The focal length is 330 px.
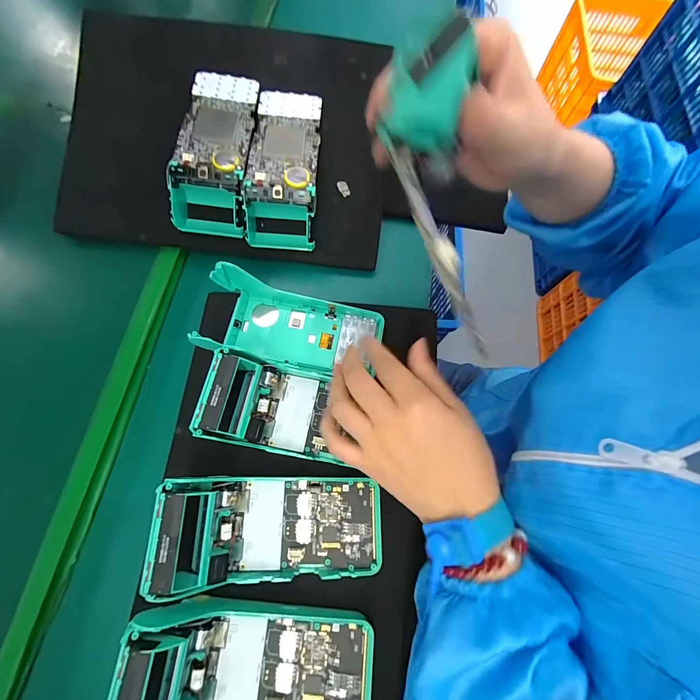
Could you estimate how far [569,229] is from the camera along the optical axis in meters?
0.29

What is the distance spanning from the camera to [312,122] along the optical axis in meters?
0.35

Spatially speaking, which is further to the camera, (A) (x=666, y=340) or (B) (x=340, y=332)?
(B) (x=340, y=332)

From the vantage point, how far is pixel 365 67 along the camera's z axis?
0.37 m

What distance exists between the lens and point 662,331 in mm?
209

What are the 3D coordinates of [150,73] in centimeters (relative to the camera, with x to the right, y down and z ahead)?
(-20.9, -29.1, 34.7)

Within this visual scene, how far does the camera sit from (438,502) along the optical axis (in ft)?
0.74

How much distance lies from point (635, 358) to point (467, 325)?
0.33 metres

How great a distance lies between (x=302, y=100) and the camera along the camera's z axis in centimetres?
35.8

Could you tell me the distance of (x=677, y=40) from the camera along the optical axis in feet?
2.50

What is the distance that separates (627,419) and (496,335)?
0.36 metres

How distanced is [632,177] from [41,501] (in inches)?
27.36

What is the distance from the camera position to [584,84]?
3.364ft

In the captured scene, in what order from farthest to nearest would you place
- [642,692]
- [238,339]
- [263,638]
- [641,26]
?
1. [641,26]
2. [238,339]
3. [263,638]
4. [642,692]

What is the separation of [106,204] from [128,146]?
0.07m

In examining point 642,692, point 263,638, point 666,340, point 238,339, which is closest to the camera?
point 642,692

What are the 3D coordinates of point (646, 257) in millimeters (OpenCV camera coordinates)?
(257, -80, 286)

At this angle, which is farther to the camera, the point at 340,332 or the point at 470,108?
the point at 340,332

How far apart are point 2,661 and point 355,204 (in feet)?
1.61

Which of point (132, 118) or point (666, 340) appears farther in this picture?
point (132, 118)

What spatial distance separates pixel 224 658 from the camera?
25.0cm

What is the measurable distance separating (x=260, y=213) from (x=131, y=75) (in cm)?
19.1

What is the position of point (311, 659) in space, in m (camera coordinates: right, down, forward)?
(-0.029, 0.234, 0.249)
